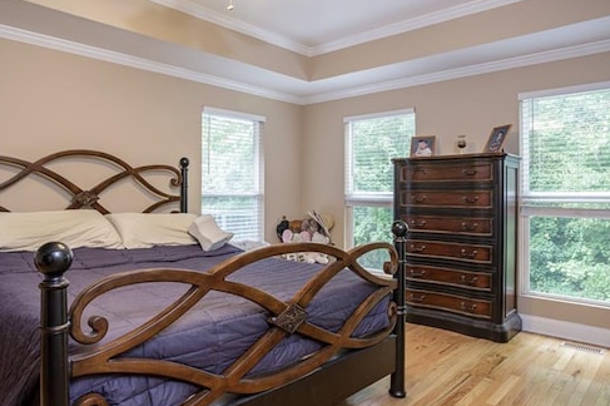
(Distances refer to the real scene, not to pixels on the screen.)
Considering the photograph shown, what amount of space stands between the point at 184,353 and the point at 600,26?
11.7ft

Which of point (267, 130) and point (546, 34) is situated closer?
point (546, 34)

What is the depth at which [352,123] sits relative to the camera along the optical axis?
509 centimetres

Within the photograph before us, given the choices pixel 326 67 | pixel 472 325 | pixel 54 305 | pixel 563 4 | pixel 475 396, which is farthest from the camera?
pixel 326 67

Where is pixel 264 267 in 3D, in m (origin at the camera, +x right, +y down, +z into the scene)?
(-0.26, 0.40, 2.72)

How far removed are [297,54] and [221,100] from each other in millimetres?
937

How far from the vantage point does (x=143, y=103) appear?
12.6 feet

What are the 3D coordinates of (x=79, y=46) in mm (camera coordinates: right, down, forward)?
(-1825, -1263, 3341)

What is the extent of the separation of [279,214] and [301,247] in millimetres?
3302

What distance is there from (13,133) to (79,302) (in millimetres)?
2489

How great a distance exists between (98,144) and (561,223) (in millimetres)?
4003

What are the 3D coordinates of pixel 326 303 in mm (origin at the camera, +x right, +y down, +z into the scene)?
(98, 483, 2114)

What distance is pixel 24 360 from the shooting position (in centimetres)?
138

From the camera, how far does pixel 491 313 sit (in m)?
3.68

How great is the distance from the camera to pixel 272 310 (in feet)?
5.93

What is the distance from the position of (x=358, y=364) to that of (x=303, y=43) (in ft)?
10.6

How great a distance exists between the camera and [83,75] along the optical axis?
3.41 metres

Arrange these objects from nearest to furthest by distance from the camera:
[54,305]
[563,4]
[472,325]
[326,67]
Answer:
1. [54,305]
2. [563,4]
3. [472,325]
4. [326,67]

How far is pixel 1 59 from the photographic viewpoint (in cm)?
297

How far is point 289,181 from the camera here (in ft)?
17.7

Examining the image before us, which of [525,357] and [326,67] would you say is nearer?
[525,357]

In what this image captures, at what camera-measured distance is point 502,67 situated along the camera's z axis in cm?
402
